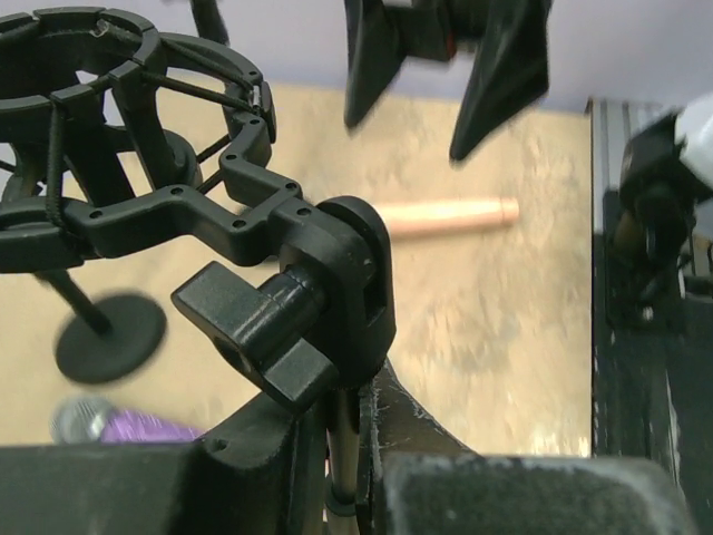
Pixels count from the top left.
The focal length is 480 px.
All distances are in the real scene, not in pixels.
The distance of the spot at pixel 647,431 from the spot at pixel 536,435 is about 3.6 inches.
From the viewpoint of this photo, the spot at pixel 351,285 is 3.3 inches away.
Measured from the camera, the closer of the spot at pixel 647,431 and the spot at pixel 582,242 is the spot at pixel 647,431.
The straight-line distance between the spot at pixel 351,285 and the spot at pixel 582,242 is 20.5 inches.
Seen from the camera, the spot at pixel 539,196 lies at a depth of 23.2 inches.
